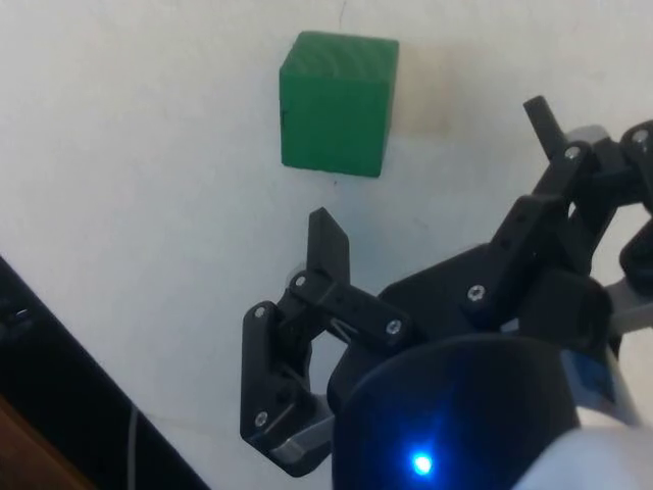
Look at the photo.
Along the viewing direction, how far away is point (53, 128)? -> 37.1cm.
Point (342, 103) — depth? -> 27.5cm.
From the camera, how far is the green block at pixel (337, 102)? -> 27.5cm.
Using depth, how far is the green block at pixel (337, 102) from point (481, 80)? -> 8.1cm.
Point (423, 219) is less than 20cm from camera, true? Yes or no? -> No.
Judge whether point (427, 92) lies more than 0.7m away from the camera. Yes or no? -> No.
